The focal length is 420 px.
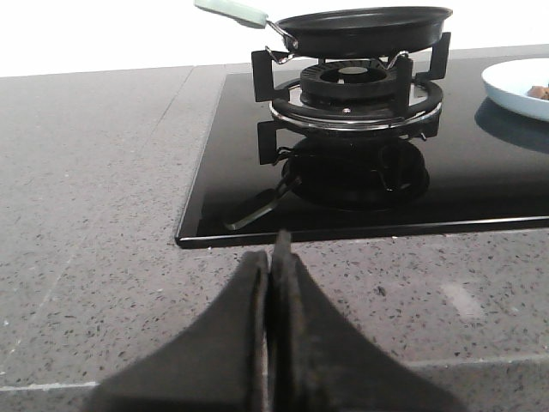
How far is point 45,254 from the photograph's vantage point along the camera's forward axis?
249 millimetres

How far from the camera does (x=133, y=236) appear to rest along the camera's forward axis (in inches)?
10.24

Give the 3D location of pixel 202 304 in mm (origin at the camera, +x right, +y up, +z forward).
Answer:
(-35, -57, 203)

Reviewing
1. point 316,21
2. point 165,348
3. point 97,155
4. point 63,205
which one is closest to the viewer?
point 165,348

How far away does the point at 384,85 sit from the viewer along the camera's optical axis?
38.6cm

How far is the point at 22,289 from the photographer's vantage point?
8.73 inches

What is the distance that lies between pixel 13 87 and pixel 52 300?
20.97 inches

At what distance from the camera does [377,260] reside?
0.225 m

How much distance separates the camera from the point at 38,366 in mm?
177

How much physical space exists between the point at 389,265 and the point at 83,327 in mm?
152

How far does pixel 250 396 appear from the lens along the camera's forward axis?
0.062 metres

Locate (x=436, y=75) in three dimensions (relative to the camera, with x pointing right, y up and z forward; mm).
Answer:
(177, 123, 466)

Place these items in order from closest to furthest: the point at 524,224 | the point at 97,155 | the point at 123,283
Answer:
the point at 123,283 → the point at 524,224 → the point at 97,155

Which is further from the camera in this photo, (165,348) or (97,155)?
(97,155)

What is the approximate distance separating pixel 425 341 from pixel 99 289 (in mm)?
159

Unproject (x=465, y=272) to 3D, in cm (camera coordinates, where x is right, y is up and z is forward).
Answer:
(9.5, -4.3, 21.3)

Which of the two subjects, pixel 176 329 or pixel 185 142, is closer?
pixel 176 329

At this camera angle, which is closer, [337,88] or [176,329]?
[176,329]

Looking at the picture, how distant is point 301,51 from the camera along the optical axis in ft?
1.240

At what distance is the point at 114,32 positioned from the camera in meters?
0.669

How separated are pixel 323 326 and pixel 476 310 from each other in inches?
5.55

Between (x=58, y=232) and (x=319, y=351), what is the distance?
247 millimetres
